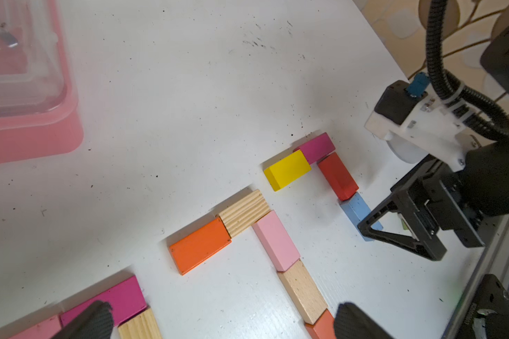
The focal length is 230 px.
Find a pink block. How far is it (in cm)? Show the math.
Location: (268, 228)
Endpoints: (265, 248), (288, 235)
Size in pixels = sqrt((288 - 265)**2 + (248 - 235)**2) = 26 px
True size ~ 3.1 cm
Distance from the camera = focal length * true size / size in pixels = 230 * 3.1 / 26 = 27.4 cm
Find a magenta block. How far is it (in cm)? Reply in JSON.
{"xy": [125, 297], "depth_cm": 20.0}
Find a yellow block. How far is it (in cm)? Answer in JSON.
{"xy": [285, 171], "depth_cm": 29.7}
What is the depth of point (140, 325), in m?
0.199
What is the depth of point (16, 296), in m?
0.189
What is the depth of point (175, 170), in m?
0.265
